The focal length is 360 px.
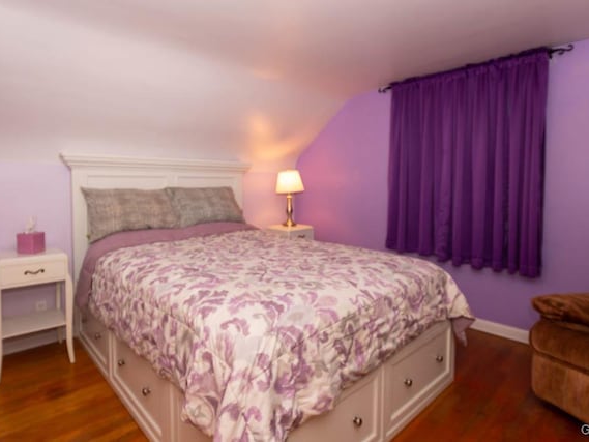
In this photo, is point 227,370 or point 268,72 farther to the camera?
point 268,72

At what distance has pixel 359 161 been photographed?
12.5 ft

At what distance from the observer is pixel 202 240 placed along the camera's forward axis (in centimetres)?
267

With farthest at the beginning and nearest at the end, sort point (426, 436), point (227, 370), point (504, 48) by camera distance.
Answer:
point (504, 48), point (426, 436), point (227, 370)

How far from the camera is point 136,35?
2.17 m

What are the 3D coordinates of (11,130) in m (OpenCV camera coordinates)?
(-1.88, -0.60, 2.36)

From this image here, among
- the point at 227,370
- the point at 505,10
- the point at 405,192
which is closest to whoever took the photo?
the point at 227,370

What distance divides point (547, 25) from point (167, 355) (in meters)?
2.79

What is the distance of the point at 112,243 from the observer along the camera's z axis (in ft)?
7.83

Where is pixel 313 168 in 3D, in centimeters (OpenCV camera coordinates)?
(22, -62, 426)

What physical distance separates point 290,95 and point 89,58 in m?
1.70

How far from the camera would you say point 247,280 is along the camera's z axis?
1.58 metres

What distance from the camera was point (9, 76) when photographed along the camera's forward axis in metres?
2.09

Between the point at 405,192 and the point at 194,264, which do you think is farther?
the point at 405,192

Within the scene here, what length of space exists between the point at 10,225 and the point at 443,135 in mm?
3374

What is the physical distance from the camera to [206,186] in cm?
347

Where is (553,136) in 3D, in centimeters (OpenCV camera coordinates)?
(184, -60, 262)

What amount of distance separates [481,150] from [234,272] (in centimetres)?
224

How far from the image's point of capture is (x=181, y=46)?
2357 millimetres

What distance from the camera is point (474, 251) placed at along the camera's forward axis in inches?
117

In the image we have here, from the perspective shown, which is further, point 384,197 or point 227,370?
point 384,197

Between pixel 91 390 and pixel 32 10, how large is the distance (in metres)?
2.07

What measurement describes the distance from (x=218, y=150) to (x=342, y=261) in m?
2.13
